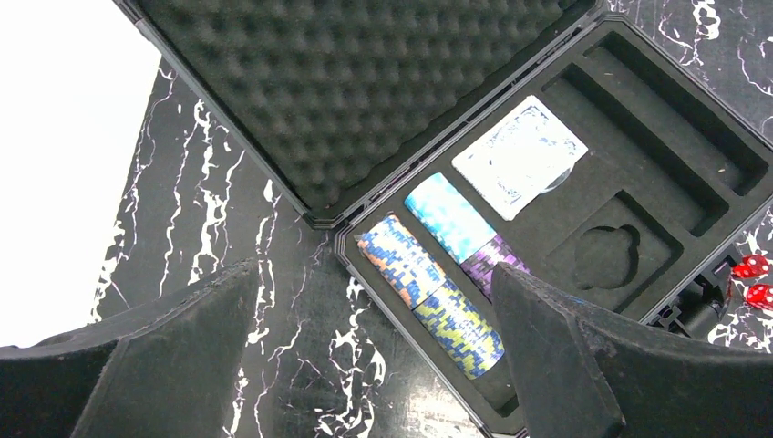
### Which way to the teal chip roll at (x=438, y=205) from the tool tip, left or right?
right

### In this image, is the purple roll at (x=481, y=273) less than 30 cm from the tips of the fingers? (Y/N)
Y

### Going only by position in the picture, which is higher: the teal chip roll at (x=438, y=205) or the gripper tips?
the teal chip roll at (x=438, y=205)

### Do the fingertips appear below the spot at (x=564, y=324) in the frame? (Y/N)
N

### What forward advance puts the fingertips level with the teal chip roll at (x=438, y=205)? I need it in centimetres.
12.7

